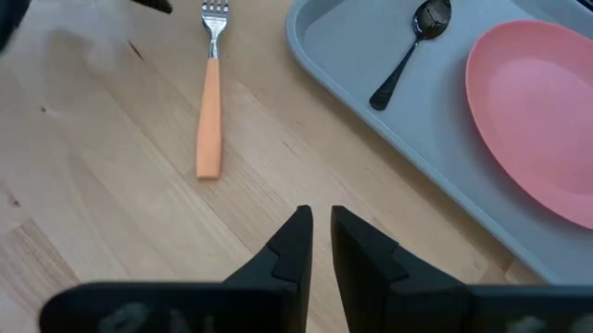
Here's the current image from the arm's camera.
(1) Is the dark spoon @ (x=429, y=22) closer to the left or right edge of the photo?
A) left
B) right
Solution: B
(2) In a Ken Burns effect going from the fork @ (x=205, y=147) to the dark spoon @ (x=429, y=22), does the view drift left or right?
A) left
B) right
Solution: B
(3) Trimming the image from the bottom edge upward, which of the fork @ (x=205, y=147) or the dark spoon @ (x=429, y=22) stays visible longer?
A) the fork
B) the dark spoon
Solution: B
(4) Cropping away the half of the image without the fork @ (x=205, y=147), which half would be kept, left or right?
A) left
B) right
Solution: A
